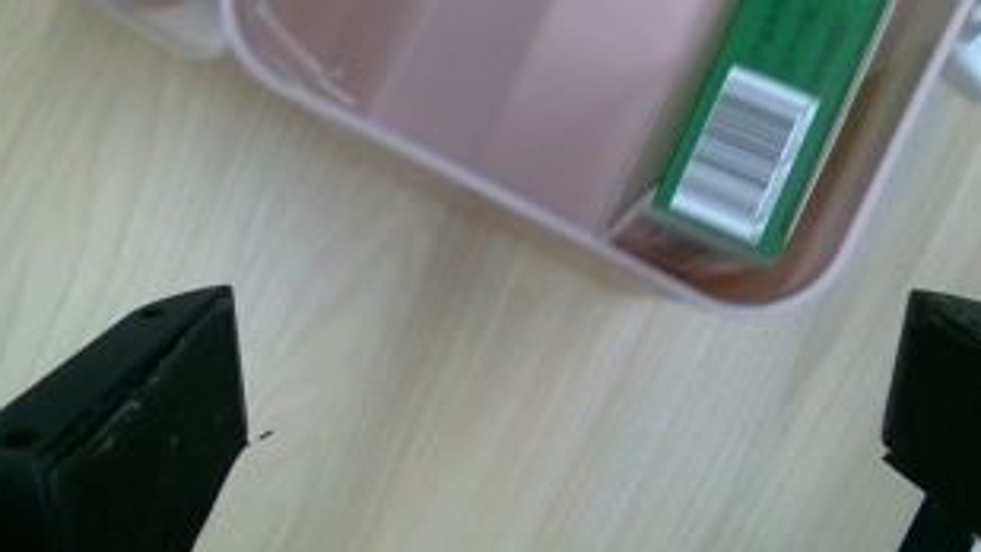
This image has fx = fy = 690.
the black barcode near (757, 128) distance from lens: 5.4 inches.
the black barcode near (757, 128) major axis length: 1.3 inches.
the black barcode near (757, 128) grasp width: 0.7 inches.
